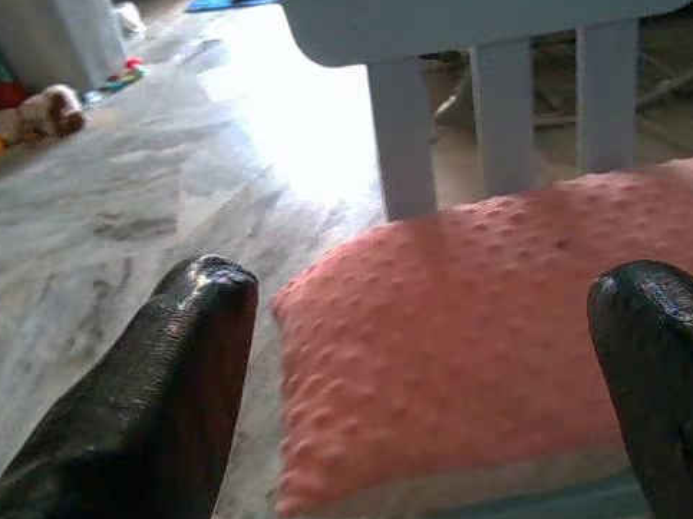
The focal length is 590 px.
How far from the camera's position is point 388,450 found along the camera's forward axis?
287mm

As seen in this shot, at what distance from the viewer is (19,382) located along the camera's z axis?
2.875ft

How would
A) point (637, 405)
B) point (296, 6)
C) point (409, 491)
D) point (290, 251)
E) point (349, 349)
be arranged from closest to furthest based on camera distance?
point (637, 405)
point (409, 491)
point (349, 349)
point (296, 6)
point (290, 251)

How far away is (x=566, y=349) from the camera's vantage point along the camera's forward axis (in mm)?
312

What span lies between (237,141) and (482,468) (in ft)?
3.565

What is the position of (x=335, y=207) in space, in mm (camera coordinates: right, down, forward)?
(-17, -90, 1034)

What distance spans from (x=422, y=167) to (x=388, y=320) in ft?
0.580

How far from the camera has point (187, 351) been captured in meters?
0.073

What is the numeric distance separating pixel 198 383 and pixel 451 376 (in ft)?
0.822

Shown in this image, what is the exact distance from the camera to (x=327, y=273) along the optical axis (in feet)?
1.316

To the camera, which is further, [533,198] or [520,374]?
[533,198]

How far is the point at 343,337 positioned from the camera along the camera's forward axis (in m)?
0.343

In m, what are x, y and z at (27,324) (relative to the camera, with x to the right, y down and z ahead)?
(-0.496, 0.103, 0.954)

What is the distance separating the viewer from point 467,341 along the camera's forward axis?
32.2 centimetres

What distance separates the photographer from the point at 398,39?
16.79 inches

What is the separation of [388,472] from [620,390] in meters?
0.210

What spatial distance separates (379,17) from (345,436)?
290 millimetres

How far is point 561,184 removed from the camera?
429 mm

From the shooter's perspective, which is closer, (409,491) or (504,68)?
(409,491)

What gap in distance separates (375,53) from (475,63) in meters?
0.080

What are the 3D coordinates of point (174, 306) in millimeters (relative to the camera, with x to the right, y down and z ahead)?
(-23, 6, 81)

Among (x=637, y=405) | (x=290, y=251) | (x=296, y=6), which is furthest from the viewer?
(x=290, y=251)

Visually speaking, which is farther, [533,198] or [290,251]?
[290,251]
